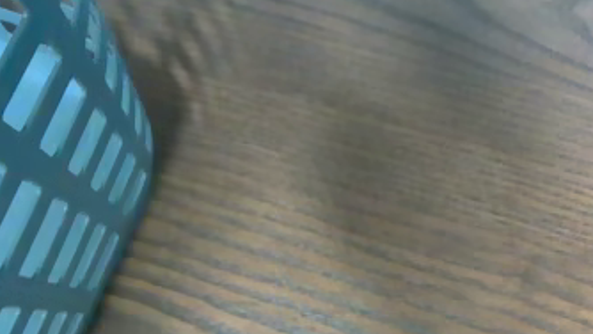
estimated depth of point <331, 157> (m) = 0.334
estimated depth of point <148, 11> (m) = 0.371
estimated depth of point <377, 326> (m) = 0.303
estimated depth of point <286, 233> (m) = 0.322
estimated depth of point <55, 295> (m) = 0.230
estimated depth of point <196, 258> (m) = 0.321
